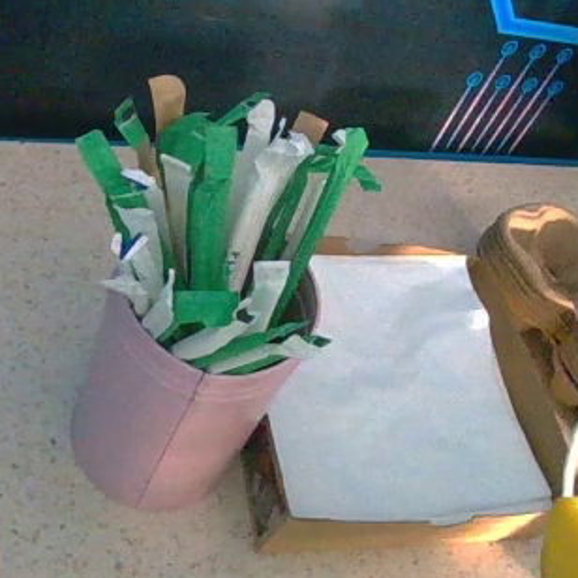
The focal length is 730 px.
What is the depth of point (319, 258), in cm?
55.4
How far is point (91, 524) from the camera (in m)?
0.42
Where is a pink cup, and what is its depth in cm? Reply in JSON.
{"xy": [162, 428], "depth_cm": 36.0}
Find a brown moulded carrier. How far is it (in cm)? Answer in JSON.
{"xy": [575, 304], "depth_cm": 57.4}
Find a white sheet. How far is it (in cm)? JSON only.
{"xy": [404, 380], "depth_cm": 51.7}
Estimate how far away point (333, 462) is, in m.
0.46
